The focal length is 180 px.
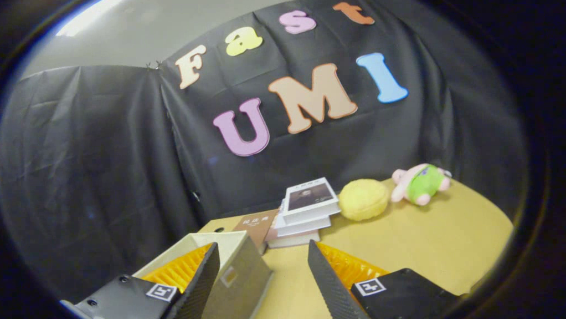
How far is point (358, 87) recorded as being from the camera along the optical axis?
81.5 centimetres

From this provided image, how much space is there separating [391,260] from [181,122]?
1.278 m

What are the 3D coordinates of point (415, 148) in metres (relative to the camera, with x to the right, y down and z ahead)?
(0.715, -0.088, 0.785)

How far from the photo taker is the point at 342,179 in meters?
0.933

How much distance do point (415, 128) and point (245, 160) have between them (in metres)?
0.985

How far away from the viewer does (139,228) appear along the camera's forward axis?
60.6 cm

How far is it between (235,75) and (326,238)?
1.039m

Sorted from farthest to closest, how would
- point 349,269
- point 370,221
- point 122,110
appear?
point 122,110
point 370,221
point 349,269

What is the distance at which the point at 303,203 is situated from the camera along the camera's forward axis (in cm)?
55.9

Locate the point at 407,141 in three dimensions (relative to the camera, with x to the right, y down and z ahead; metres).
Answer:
(0.662, -0.123, 0.794)

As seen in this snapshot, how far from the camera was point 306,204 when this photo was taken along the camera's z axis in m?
0.539

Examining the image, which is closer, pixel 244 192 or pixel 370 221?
pixel 370 221

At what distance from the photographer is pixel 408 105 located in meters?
0.754

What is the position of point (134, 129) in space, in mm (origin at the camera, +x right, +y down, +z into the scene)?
(-834, -224, 769)

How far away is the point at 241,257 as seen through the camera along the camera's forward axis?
29.1 cm

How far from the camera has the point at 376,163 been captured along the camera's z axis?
863mm

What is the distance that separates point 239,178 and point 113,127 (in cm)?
84.1

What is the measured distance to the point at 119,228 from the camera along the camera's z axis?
1.665 ft

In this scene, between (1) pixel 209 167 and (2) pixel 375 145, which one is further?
(1) pixel 209 167

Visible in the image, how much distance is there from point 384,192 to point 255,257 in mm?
433

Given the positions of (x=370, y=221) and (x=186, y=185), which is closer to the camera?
(x=370, y=221)

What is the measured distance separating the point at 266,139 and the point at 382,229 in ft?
2.503

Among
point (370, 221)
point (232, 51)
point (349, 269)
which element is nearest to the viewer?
point (349, 269)
